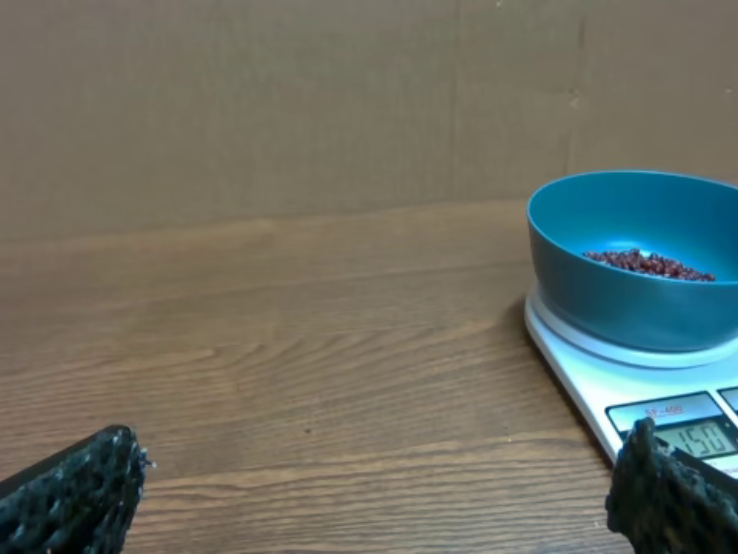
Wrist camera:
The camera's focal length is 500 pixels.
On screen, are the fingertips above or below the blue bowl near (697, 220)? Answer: Below.
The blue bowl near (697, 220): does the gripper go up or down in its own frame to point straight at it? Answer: Down.
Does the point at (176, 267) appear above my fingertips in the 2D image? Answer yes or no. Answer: Yes.
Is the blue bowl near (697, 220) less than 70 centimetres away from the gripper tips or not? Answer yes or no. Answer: Yes.
